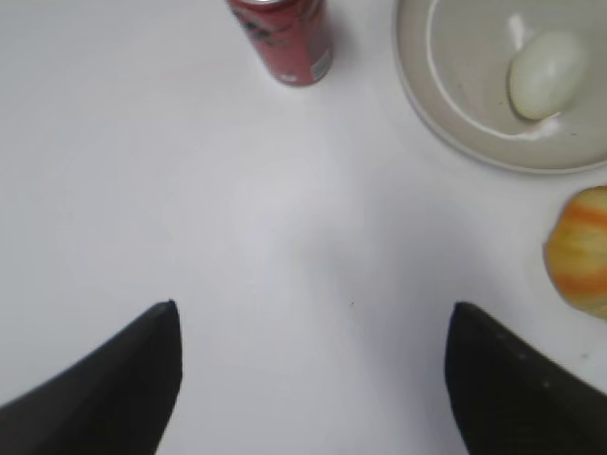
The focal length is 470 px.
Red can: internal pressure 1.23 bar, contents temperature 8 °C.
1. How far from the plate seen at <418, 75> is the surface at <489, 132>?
I get 0.067 metres.
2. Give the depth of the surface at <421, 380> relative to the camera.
Approximately 0.362 metres.
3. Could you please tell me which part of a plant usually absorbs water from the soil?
The roots
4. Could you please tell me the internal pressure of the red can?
1.23 bar
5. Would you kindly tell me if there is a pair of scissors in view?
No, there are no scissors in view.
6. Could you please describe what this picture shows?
A white surface holds a red can, a pale round dish with a whitish egg-shaped object in it, and a rounded orange-yellow item, with two dark gripper fingers at the bottom edge.
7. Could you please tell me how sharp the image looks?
Somewhat blurry
